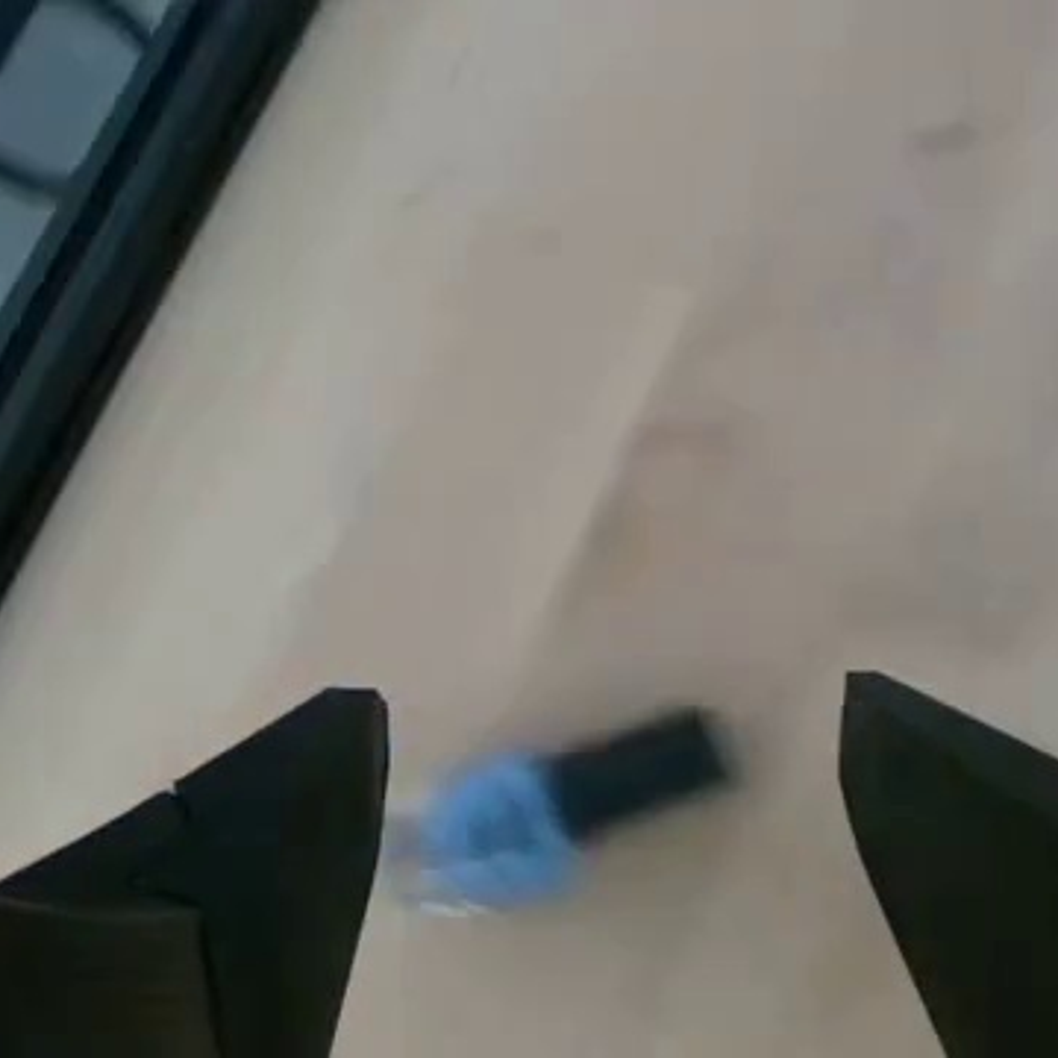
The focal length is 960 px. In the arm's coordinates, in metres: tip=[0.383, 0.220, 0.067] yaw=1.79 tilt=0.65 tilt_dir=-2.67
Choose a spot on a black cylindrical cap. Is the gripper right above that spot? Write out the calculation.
Black cylindrical cap: pixel (621, 777)
Where the gripper would land: (642, 740)
Error right in the picture ≈ -0.003 m
Error up in the picture ≈ -0.005 m
Picture right, in the arm's axes = (cos(yaw), sin(yaw)) = (cos(1.79), sin(1.79)) = (-0.217, 0.976)
Picture up, in the arm's axes = (-sin(yaw), cos(yaw)) = (-0.976, -0.217)
Move = error right · picture right + error up · picture up = -0.003 · (-0.217, 0.976) + (-0.005) · (-0.976, -0.217) = (0.006, -0.002) m
Goal = tip + move = (0.383, 0.220) + (0.006, -0.002) = (0.389, 0.218) m
Distance to move = √(0.006² + (-0.002)²) = 0.006 m
Lined up (within 0.02 m)? 0.006 < 0.02, so yes
